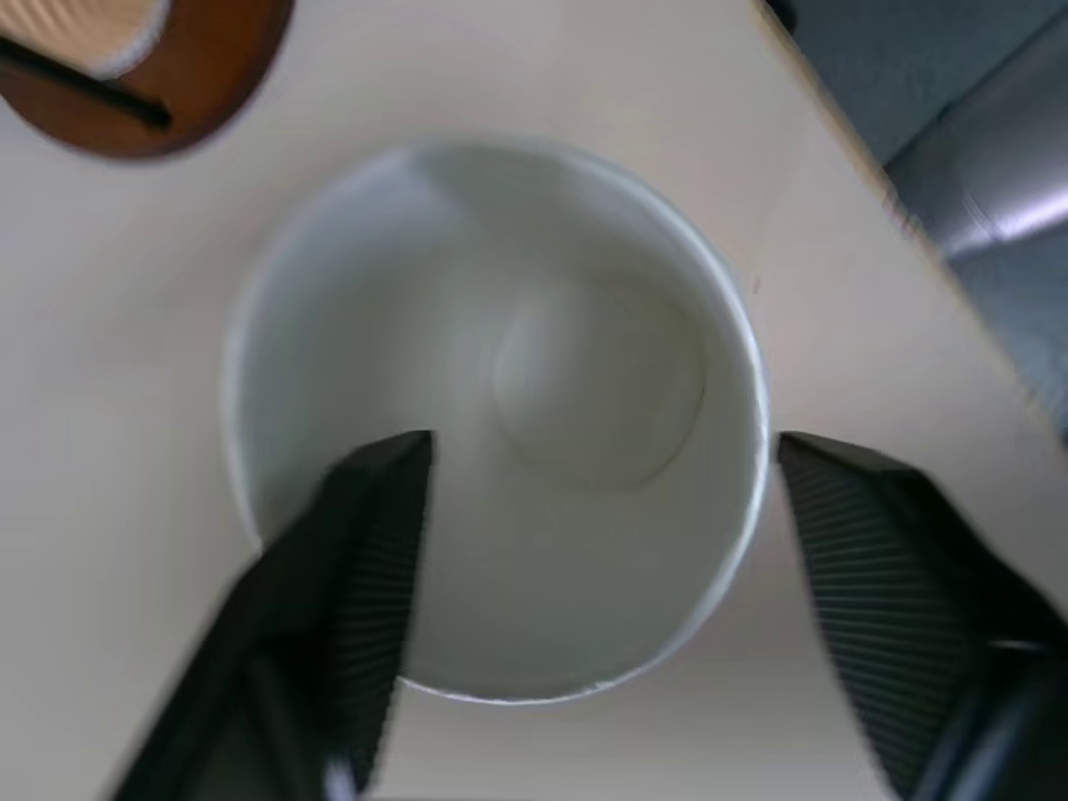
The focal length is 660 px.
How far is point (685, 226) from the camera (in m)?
0.08
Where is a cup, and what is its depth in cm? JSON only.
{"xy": [503, 296], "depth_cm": 15.3}
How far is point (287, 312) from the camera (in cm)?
9.2
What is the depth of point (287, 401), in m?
0.09
